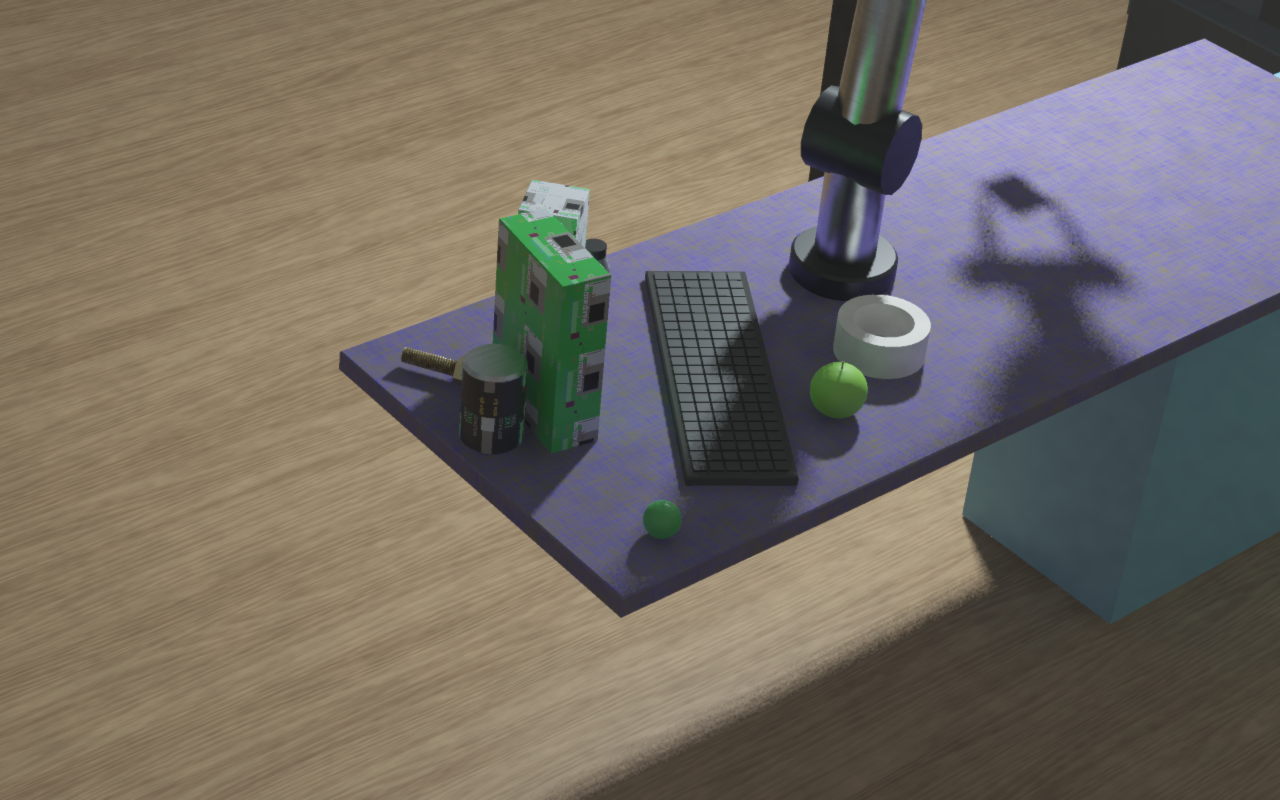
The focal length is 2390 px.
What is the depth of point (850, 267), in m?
3.072
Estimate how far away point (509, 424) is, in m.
2.725
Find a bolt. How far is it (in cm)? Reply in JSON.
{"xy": [433, 363], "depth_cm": 285.4}
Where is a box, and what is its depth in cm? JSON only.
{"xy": [553, 325], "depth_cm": 267.0}
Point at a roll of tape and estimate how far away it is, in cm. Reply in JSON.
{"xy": [886, 323], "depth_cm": 300.0}
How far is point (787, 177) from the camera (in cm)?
477.5
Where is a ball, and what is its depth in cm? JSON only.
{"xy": [662, 519], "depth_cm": 262.0}
